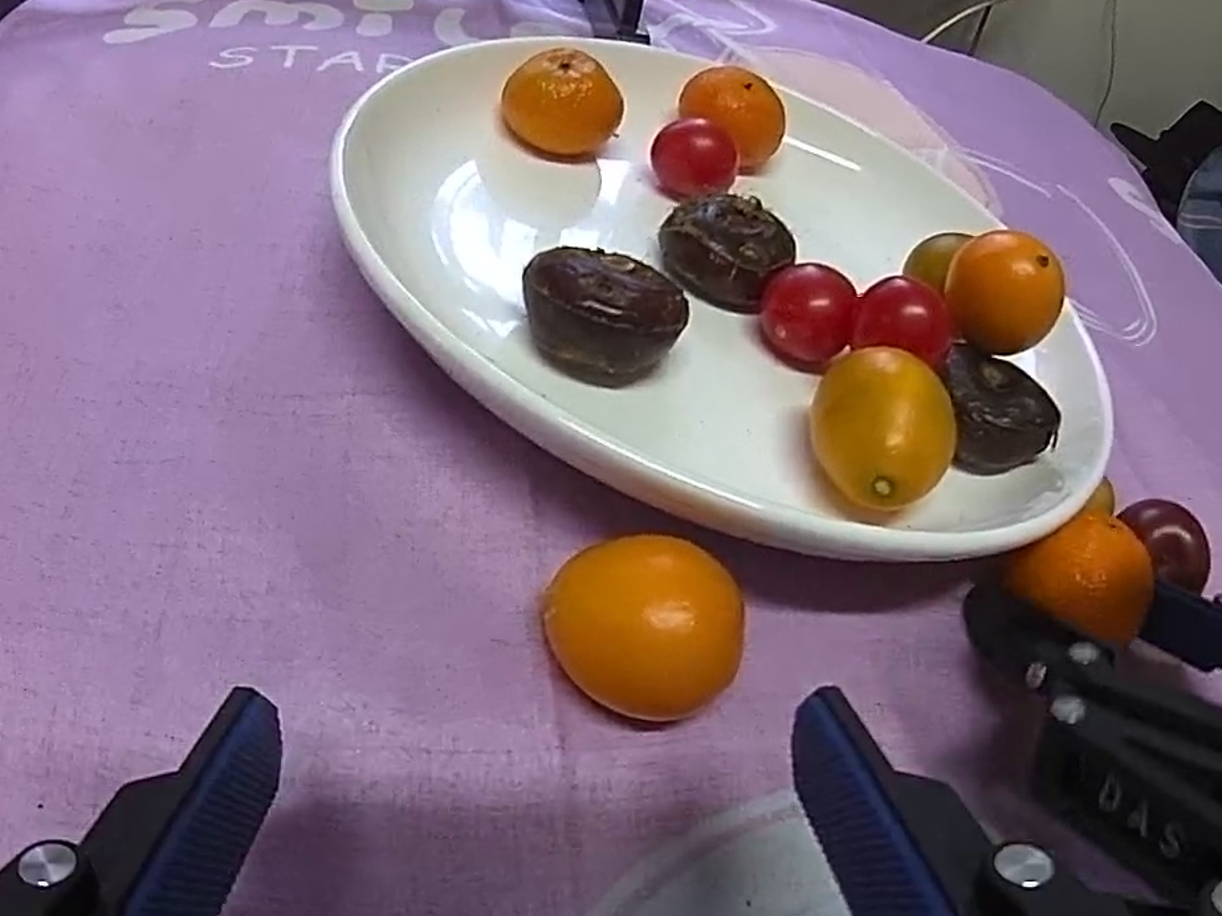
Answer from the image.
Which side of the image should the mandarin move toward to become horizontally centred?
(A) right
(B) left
(B)
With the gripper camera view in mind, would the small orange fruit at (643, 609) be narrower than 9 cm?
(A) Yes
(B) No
(A)
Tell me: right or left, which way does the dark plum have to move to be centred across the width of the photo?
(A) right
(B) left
(B)
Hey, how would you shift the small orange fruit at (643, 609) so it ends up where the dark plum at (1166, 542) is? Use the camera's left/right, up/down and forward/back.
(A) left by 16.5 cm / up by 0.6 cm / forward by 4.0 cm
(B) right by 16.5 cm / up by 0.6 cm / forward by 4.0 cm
(B)
